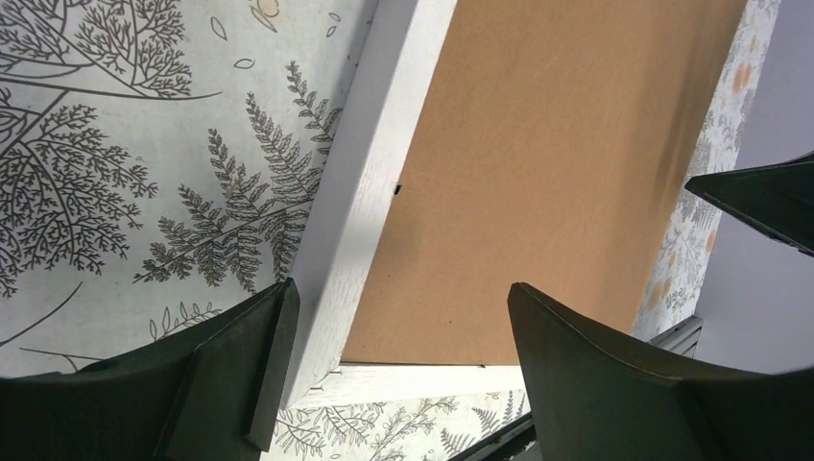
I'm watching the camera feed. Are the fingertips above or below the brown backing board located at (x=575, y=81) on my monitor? below
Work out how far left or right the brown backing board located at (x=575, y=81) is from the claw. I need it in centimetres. 9.3 cm right
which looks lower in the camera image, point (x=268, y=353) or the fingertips point (x=268, y=353)
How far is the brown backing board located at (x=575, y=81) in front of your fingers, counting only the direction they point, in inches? 5.0 in
